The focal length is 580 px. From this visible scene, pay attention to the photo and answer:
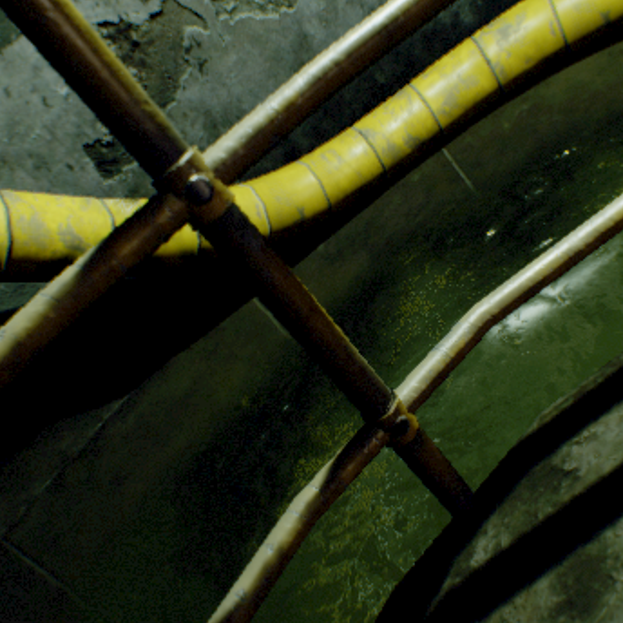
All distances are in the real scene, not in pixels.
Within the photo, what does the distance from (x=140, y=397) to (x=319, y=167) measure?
1.84 m

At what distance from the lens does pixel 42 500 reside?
11.4 feet

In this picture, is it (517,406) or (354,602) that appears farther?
(517,406)

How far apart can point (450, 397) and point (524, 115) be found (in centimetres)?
207

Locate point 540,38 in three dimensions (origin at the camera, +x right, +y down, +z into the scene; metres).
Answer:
(1.40, -1.65, 3.44)

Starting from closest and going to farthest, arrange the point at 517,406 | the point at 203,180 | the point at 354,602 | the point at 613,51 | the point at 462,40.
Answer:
the point at 203,180 < the point at 354,602 < the point at 517,406 < the point at 613,51 < the point at 462,40

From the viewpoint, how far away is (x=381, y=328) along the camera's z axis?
325cm

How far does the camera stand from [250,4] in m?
3.72

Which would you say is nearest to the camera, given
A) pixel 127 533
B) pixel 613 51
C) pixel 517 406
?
pixel 517 406

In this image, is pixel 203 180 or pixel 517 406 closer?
pixel 203 180

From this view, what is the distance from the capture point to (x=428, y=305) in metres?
3.15

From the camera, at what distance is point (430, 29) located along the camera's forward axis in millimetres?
3846

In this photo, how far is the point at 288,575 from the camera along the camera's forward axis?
2.54 meters

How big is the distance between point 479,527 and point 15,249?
2.48m

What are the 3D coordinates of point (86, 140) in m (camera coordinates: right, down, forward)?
(-1.32, -1.02, 3.65)

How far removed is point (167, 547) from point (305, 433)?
89 centimetres

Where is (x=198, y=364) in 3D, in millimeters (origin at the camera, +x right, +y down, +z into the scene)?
(-701, 347, 3793)

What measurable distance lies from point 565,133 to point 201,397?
2752 millimetres

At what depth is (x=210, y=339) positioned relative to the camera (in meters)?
3.88

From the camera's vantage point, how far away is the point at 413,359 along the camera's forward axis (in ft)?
10.2

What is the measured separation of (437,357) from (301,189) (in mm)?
2885

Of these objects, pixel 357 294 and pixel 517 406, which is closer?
pixel 517 406

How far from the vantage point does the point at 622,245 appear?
2.73 meters
